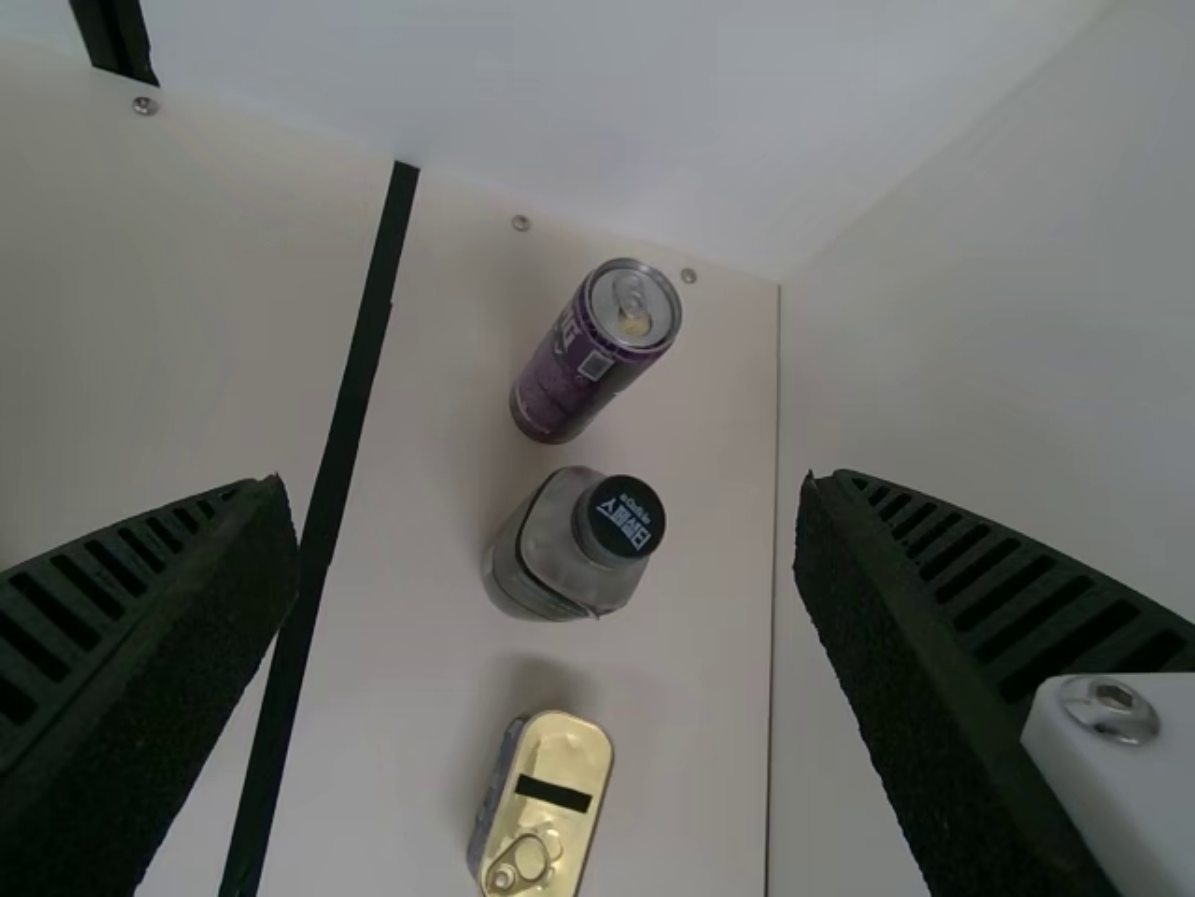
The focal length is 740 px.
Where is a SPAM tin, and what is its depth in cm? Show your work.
Location: (540, 808)
Endpoints: (486, 794), (595, 823)
Span in the image = √((595 - 486)² + (823 - 794)²) = 113 px
Actual span ≈ 6.1 cm
Distance = focal length × actual span / span in the image = 740 × 6.1 / 113 = 39.9 cm
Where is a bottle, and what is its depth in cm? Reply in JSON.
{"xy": [551, 550], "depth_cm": 34.4}
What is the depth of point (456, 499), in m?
0.47
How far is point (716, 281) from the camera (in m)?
0.60
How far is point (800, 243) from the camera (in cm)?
56.9
